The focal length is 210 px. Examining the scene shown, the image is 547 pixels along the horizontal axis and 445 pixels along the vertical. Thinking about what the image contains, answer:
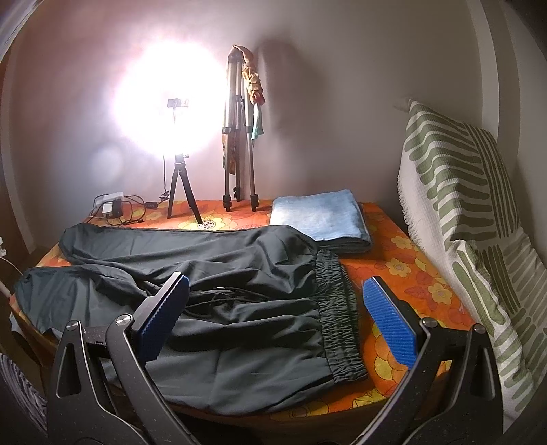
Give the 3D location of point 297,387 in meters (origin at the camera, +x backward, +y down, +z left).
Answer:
(-0.189, 0.191, -0.023)

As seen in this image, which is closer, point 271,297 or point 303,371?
point 303,371

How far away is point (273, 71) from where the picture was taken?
1.702 ft

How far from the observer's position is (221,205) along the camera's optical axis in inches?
26.32

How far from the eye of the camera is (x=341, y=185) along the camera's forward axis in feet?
2.276

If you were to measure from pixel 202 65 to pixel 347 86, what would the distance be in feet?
1.465

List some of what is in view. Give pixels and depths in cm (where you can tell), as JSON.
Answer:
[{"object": "small tripod", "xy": [187, 189], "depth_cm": 53.1}, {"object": "green-striped pillow", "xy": [462, 205]}, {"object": "folded taller tripod", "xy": [238, 137], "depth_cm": 56.6}, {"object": "folded light-blue towel", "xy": [320, 214], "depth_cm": 52.1}]

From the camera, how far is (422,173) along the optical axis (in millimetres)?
523

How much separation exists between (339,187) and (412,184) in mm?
249

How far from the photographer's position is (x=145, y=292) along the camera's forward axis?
0.944ft

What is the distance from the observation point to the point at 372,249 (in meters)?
0.459

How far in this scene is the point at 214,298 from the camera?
0.304m

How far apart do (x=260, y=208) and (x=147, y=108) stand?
20.01 inches

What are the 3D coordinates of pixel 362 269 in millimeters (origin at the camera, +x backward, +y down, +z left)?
(-394, 97, -170)

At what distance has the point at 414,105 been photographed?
52.6 centimetres

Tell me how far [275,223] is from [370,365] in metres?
0.373

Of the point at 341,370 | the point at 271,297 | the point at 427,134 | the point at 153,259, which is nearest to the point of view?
the point at 341,370

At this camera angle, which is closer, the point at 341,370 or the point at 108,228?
the point at 341,370
